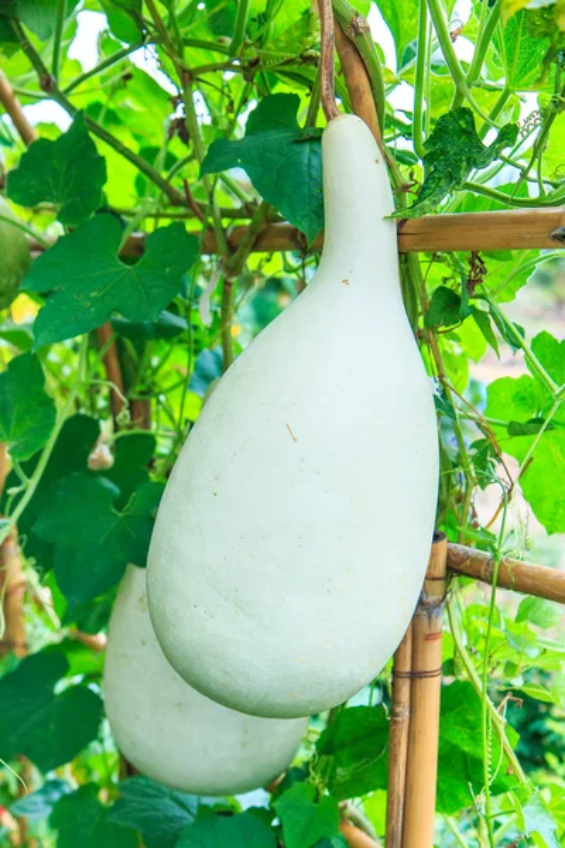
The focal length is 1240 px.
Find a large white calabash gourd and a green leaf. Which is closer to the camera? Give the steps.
Large white calabash gourd: pixel (305, 477), depth ≈ 71.5 cm
Green leaf: pixel (106, 277), depth ≈ 89.0 cm
Depths: 71.5 < 89.0
Answer: large white calabash gourd
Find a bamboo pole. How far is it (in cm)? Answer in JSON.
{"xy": [425, 705], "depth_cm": 82.6}
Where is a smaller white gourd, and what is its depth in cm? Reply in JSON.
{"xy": [182, 713], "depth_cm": 92.5}
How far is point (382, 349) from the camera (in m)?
0.732
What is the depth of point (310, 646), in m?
0.727
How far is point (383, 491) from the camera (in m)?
0.722
